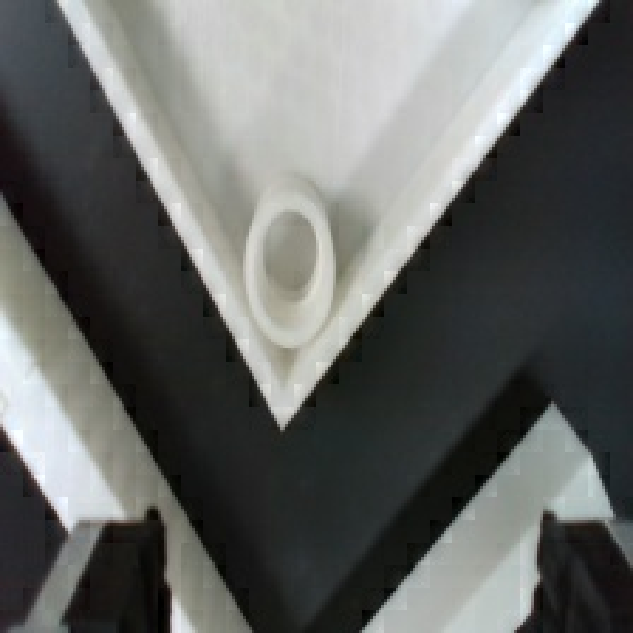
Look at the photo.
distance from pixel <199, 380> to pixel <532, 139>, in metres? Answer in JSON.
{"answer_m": 0.152}
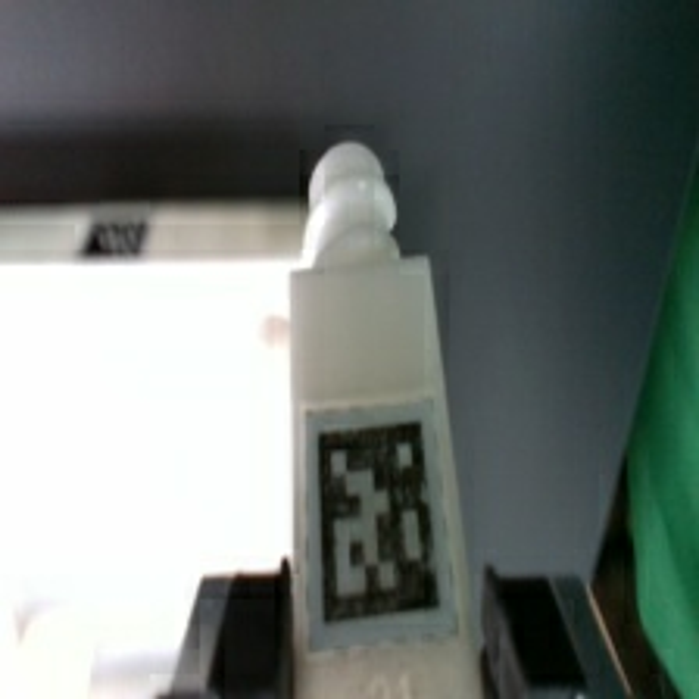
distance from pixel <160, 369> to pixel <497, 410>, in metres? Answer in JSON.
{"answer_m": 0.168}
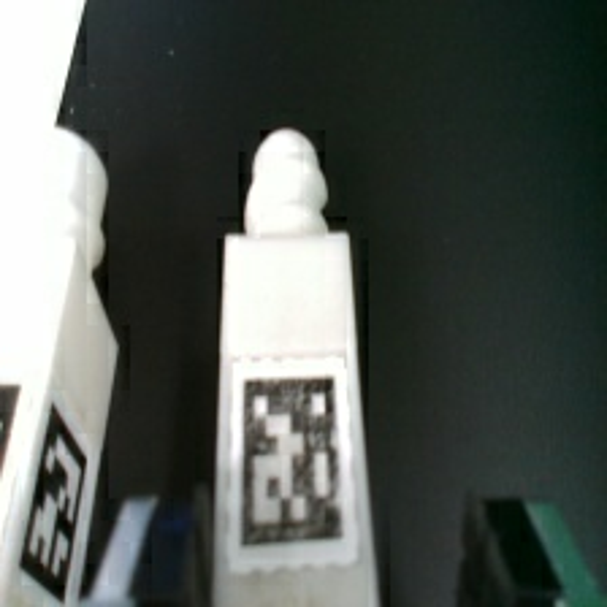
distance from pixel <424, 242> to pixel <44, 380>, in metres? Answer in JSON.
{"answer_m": 0.109}
